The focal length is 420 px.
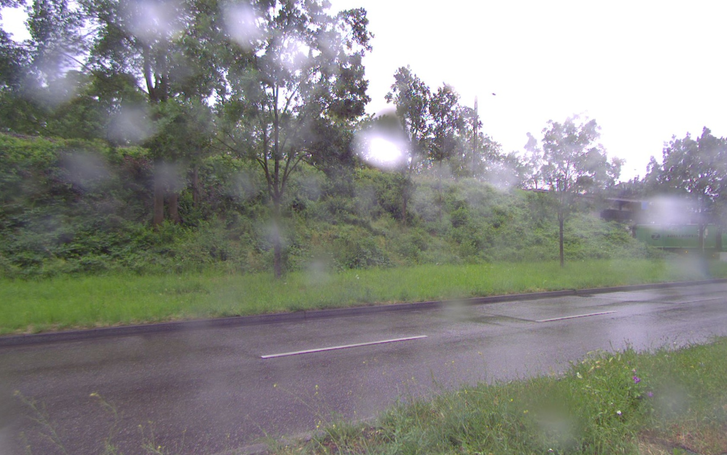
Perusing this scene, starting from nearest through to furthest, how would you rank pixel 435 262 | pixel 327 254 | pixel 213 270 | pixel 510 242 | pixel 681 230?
1. pixel 213 270
2. pixel 327 254
3. pixel 435 262
4. pixel 510 242
5. pixel 681 230

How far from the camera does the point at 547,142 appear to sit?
20.0 m

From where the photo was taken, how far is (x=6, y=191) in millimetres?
16459

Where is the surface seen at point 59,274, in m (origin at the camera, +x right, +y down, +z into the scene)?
(-8.82, 1.31, 12.34)

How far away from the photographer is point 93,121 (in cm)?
3820

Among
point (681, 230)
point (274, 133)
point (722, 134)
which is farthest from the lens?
point (681, 230)

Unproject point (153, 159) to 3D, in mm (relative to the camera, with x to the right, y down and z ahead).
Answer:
(-8455, -2647, 17206)

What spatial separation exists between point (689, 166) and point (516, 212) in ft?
37.0

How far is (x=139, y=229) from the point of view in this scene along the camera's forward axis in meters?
16.1

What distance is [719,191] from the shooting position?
2588cm

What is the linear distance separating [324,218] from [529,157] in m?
10.8

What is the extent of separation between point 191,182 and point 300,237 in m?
5.37

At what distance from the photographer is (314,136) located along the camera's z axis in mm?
11507

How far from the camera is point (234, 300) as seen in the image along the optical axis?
994cm

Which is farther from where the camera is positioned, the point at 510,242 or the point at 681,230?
the point at 681,230

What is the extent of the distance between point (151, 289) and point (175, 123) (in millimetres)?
4253

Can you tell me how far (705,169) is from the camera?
27484mm

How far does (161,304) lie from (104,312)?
3.62ft

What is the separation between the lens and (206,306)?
902cm

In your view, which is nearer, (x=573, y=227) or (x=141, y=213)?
(x=141, y=213)

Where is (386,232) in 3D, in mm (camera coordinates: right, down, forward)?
(1197, 238, 22109)

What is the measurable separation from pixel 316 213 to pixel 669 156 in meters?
24.3

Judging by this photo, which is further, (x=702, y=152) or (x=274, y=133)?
(x=702, y=152)
